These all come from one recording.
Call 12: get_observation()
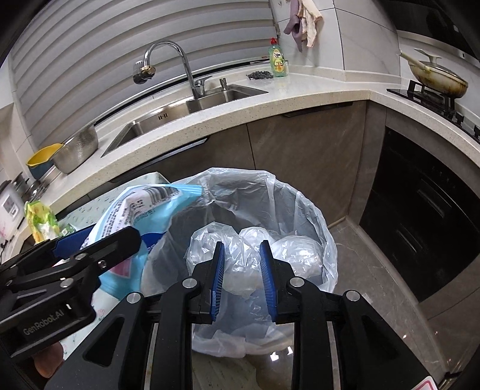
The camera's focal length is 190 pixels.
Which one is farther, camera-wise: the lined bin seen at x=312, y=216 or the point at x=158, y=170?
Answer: point at x=158, y=170
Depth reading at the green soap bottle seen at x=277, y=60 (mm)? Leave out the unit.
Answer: 708
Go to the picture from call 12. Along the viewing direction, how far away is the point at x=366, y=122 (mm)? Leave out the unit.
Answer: 574
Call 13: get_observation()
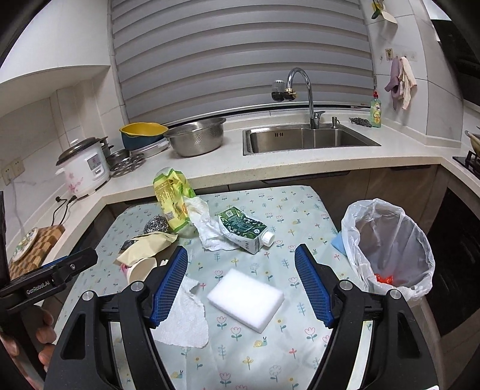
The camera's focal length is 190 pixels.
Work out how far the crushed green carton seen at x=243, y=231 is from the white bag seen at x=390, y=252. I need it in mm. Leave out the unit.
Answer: 423
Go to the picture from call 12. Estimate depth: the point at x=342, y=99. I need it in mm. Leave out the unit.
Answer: 474
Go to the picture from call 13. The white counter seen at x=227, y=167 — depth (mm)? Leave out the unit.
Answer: 565
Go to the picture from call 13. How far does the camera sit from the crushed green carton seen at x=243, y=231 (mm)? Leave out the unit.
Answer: 368
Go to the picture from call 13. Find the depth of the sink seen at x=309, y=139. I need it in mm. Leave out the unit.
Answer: 934
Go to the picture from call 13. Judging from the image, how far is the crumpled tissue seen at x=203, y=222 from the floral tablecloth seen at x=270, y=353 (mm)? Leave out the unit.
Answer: 290
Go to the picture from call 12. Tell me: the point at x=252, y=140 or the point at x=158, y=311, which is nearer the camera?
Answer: point at x=158, y=311
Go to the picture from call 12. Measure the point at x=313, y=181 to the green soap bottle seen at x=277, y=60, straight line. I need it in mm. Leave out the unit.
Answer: 624
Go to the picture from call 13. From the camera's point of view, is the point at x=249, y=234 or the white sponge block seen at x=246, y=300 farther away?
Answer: point at x=249, y=234
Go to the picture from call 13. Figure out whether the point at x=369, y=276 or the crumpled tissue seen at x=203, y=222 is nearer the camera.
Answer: point at x=369, y=276
